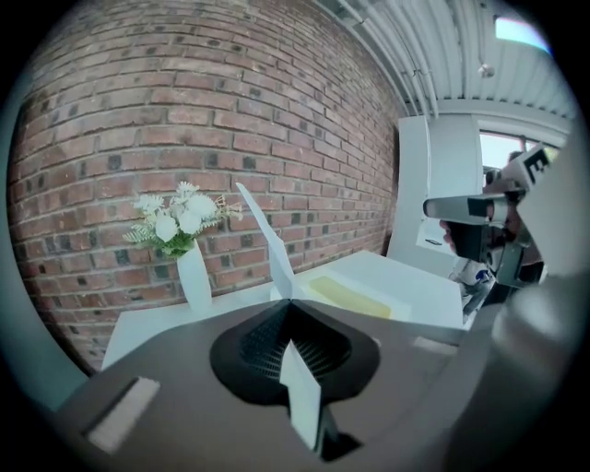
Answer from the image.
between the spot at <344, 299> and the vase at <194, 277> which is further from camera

The spot at <344, 299> sits farther back.

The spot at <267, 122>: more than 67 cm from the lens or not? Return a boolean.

false

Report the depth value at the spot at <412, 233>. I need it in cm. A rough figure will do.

Somewhere near 103 cm.

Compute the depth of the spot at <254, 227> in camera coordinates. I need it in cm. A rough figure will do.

Somewhere near 43 cm.

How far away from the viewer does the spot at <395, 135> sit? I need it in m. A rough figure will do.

It's roughly 1.06 m from the lens.

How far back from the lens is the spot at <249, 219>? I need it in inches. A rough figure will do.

Around 16 in.

